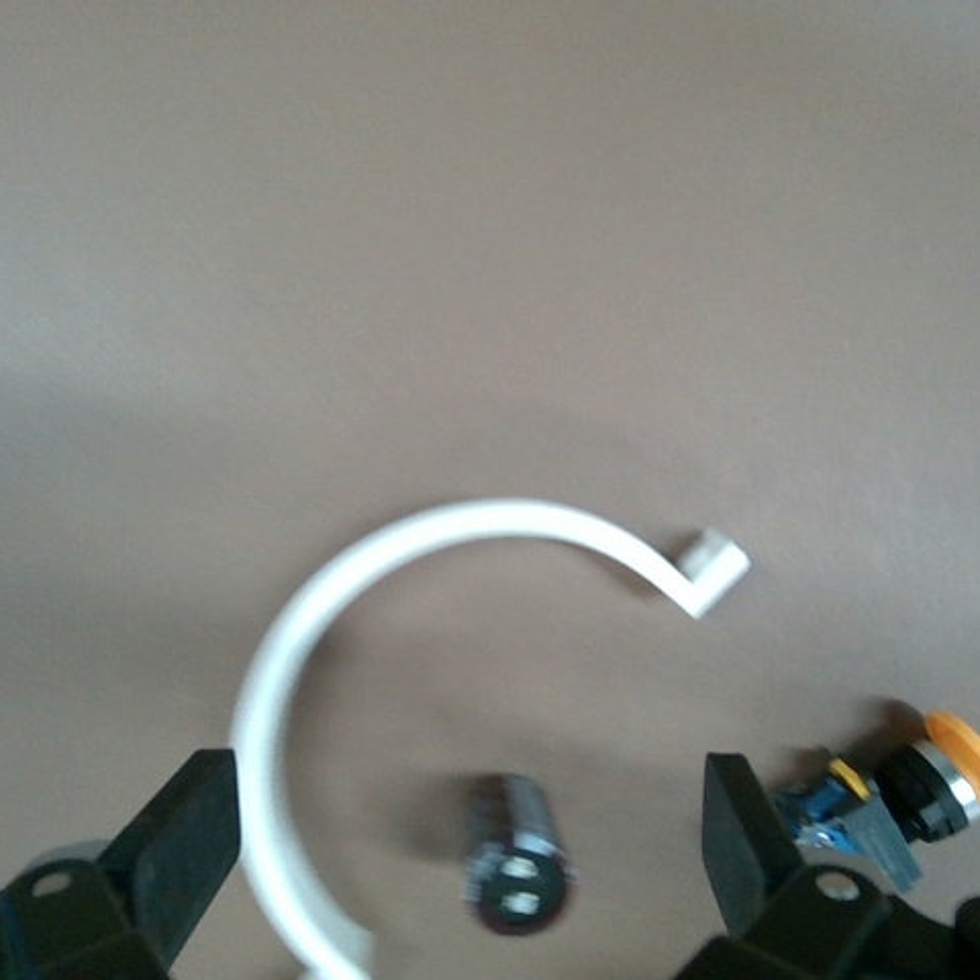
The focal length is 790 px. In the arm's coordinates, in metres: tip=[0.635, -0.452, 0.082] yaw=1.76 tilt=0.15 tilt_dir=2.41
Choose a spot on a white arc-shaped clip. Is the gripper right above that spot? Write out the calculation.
White arc-shaped clip: pixel (356, 572)
Spot straight below the gripper: (455, 693)
Gap right in the image ≈ -0.029 m
Gap up in the image ≈ 0.041 m
Image right, in the arm's axes = (cos(yaw), sin(yaw)) = (cos(1.76), sin(1.76)) = (-0.188, 0.982)
Image up, in the arm's axes = (-sin(yaw), cos(yaw)) = (-0.982, -0.188)
Move = gap right × image right + gap up × image up = -0.029 × (-0.188, 0.982) + 0.041 × (-0.982, -0.188) = (-0.035, -0.036) m
New position = tip + move = (0.635, -0.452) + (-0.035, -0.036) = (0.600, -0.488) m
Length of the move = √((-0.035)² + (-0.036)²) = 0.050 m
Lined up (within 0.02 m)? 0.050 ≥ 0.02, so no
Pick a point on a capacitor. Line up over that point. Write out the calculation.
Capacitor: pixel (515, 856)
Spot straight below the gripper: (455, 693)
Gap right in the image ≈ 0.014 m
Gap up in the image ≈ -0.033 m
Image right, in the arm's axes = (cos(yaw), sin(yaw)) = (cos(1.76), sin(1.76)) = (-0.188, 0.982)
Image up, in the arm's axes = (-sin(yaw), cos(yaw)) = (-0.982, -0.188)
Move = gap right × image right + gap up × image up = 0.014 × (-0.188, 0.982) + (-0.033) × (-0.982, -0.188) = (0.030, 0.020) m
New position = tip + move = (0.635, -0.452) + (0.030, 0.020) = (0.665, -0.432) m
Length of the move = √(0.030² + 0.020²) = 0.036 m
Lined up already (within 0.02 m)? 0.036 ≥ 0.02, so no
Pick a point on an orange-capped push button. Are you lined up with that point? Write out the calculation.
Orange-capped push button: pixel (923, 780)
Spot straight below the gripper: (455, 693)
Gap right in the image ≈ 0.141 m
Gap up in the image ≈ -0.027 m
Image right, in the arm's axes = (cos(yaw), sin(yaw)) = (cos(1.76), sin(1.76)) = (-0.188, 0.982)
Image up, in the arm's axes = (-sin(yaw), cos(yaw)) = (-0.982, -0.188)
Move = gap right × image right + gap up × image up = 0.141 × (-0.188, 0.982) + (-0.027) × (-0.982, -0.188) = (0.000, 0.144) m
New position = tip + move = (0.635, -0.452) + (0.000, 0.144) = (0.635, -0.308) m
Length of the move = √(0.000² + 0.144²) = 0.144 m
Lined up (within 0.02 m)? 0.144 ≥ 0.02, so no
